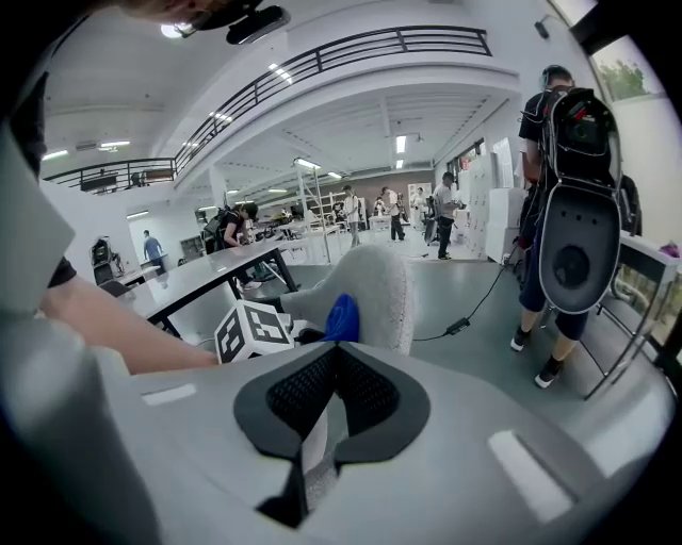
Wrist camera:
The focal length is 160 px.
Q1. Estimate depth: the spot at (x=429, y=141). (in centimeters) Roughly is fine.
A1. 343

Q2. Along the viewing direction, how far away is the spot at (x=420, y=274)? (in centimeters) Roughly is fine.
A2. 201

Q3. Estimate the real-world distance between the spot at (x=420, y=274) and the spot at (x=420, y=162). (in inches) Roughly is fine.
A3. 177

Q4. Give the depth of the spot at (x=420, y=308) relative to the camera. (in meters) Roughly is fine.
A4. 1.40

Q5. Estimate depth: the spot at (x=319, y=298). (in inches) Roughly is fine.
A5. 16

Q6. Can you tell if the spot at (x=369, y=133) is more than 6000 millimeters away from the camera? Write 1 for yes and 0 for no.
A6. 0

